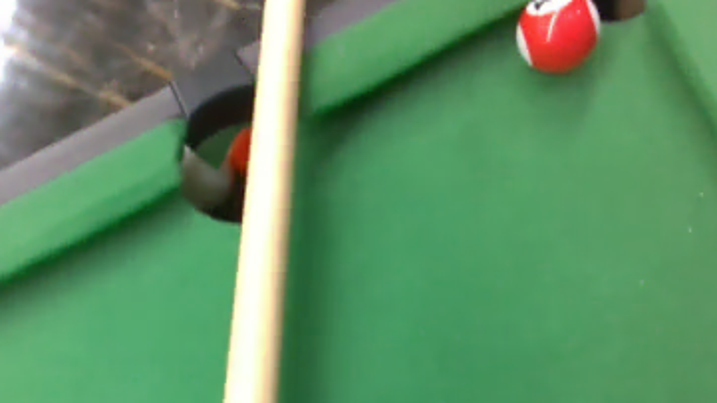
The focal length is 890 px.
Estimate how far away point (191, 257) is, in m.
0.28
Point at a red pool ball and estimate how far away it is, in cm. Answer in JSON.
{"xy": [559, 26], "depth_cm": 28.0}
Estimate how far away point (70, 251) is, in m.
0.28
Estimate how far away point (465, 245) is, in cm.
29.1
